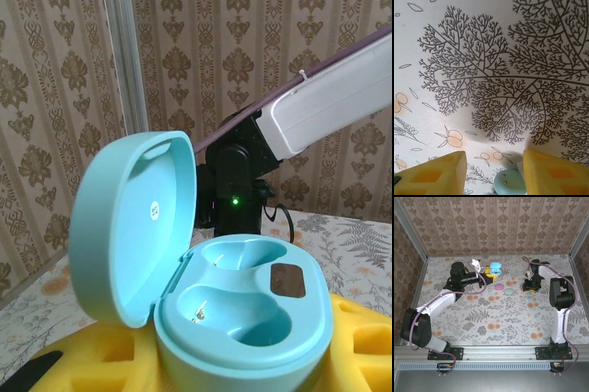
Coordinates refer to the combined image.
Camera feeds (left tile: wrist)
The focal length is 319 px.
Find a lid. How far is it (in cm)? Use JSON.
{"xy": [132, 237], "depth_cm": 8.5}
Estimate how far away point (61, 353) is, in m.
0.07
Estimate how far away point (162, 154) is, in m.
0.10
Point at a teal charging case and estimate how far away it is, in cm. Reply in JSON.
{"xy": [251, 318], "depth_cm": 7.8}
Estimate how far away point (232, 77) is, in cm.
68.1
